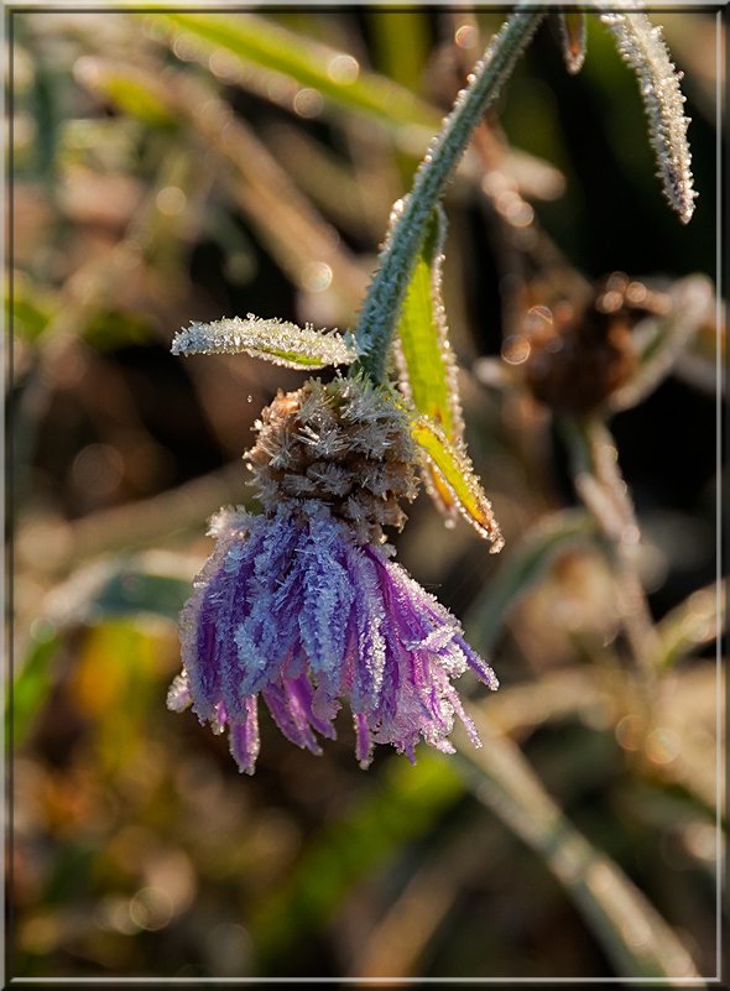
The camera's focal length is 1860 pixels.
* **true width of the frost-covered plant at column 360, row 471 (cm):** 2.8
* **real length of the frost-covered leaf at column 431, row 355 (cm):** 2.6
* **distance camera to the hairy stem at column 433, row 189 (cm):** 14.8
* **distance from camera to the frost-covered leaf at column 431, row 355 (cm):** 16.0
